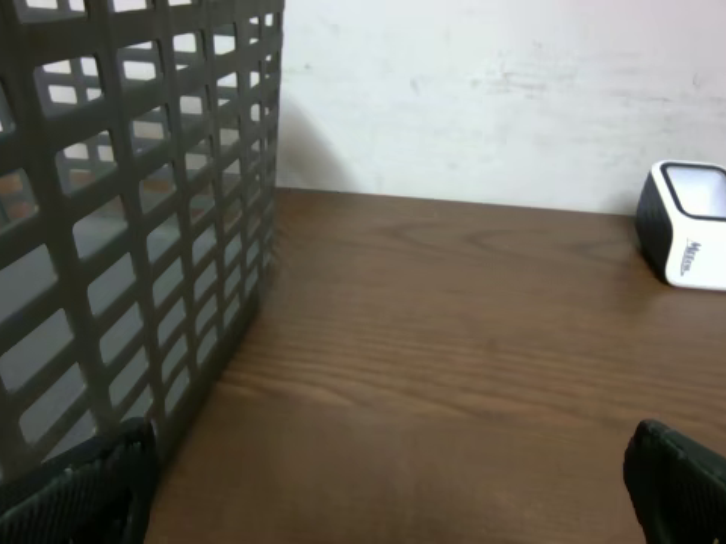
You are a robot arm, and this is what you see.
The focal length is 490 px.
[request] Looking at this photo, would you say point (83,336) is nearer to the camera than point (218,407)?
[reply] Yes.
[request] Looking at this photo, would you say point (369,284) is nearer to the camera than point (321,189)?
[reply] Yes.
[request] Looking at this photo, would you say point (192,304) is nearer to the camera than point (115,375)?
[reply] No.
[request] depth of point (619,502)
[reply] About 0.263 m from the camera.
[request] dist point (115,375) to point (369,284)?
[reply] Around 0.270 m, point to point.
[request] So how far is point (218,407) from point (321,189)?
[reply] Straight line: 0.349 m.
